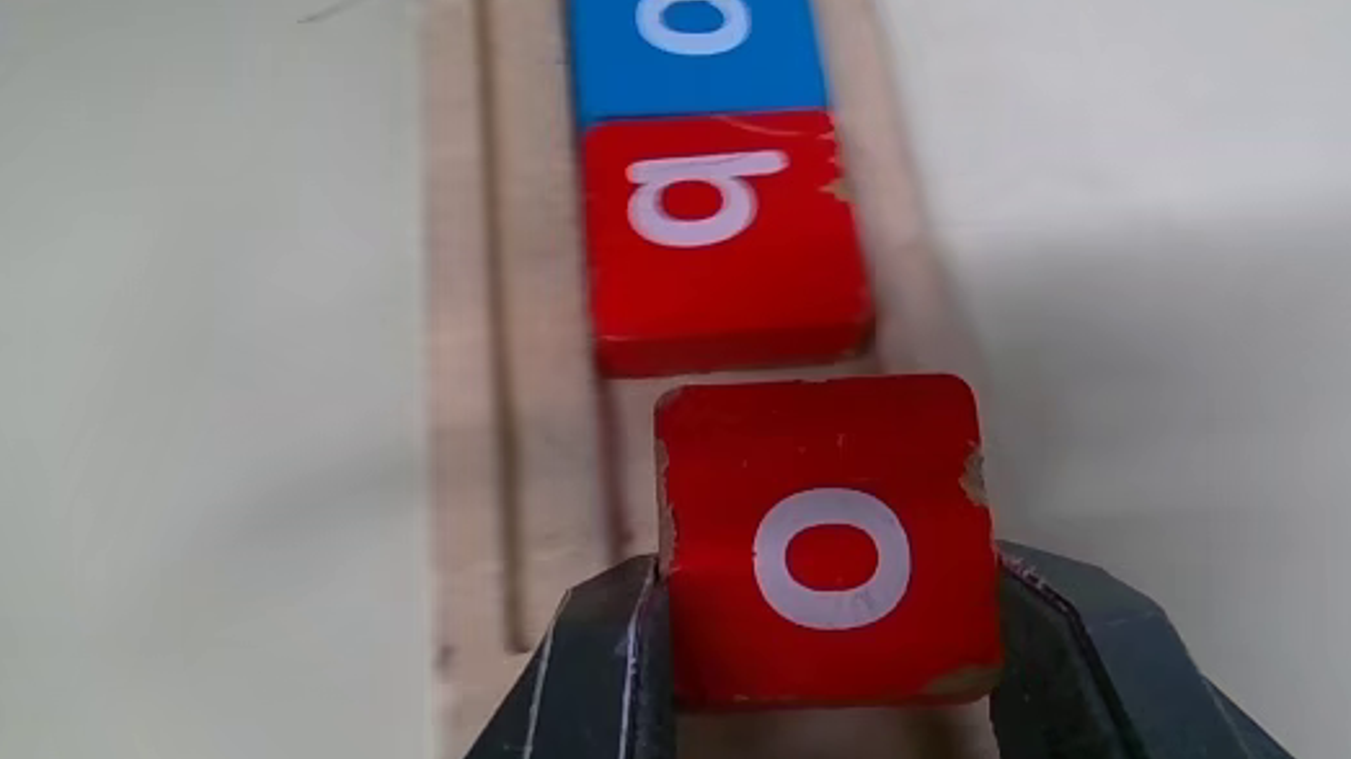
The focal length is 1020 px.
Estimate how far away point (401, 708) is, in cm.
10.1
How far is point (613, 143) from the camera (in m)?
0.12
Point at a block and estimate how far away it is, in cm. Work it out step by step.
Location: (827, 558)
Opposite edges: (661, 553), (989, 534)
Size in the image = sqrt((989 - 661)^2 + (553 - 534)^2) = 329 px
True size: about 2.9 cm
Distance = focal length * true size / size in the image = 1020 * 2.9 / 329 = 9.0 cm
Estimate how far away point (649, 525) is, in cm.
10.9
